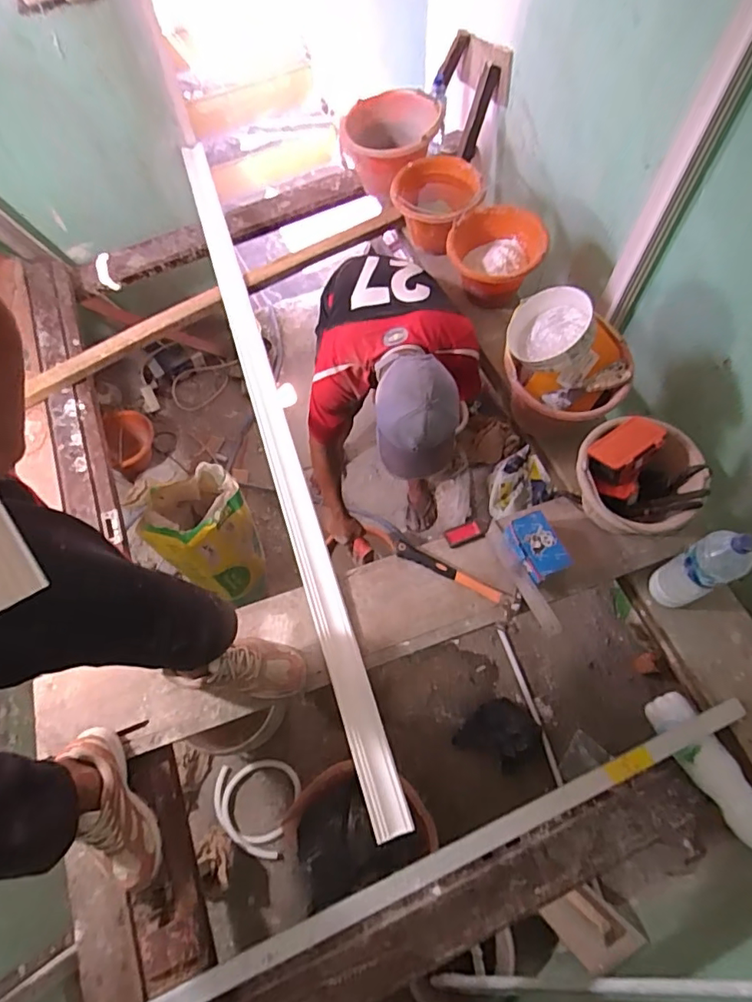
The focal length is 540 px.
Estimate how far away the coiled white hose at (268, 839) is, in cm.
170.1
